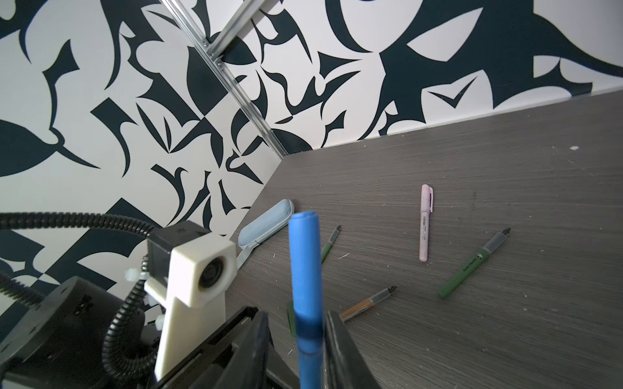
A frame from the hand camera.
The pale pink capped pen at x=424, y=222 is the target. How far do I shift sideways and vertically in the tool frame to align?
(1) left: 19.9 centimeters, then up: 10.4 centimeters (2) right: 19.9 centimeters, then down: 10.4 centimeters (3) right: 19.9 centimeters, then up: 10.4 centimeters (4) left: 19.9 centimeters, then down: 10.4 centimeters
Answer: 2
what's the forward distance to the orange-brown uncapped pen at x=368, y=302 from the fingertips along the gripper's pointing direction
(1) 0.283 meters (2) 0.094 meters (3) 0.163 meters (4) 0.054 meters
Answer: 3
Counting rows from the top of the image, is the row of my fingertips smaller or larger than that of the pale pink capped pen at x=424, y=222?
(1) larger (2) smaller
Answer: 1
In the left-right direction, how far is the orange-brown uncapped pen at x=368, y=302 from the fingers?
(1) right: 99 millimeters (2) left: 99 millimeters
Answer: 1
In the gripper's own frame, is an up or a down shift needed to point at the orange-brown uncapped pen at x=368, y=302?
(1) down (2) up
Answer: 1
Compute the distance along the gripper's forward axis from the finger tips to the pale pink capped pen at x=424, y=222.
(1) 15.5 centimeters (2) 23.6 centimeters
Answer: 2
